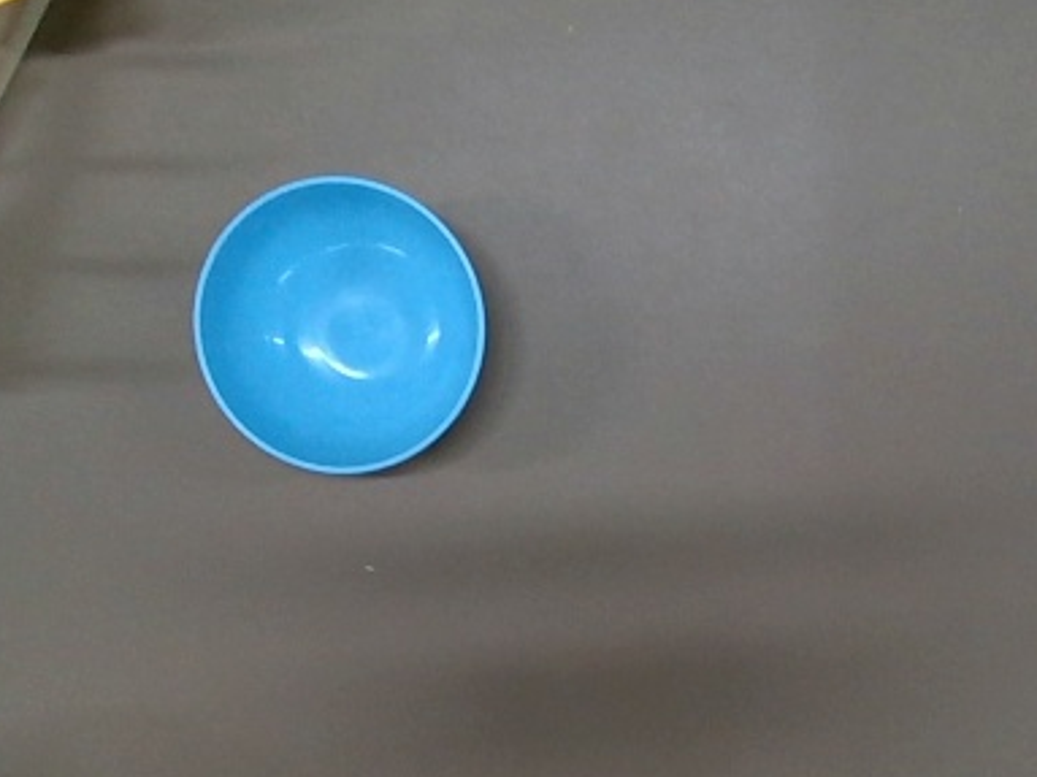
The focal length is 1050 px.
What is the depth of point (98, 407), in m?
0.544
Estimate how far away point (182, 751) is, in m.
0.566
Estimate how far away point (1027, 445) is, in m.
0.523
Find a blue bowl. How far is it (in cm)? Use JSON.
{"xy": [337, 296], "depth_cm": 51.6}
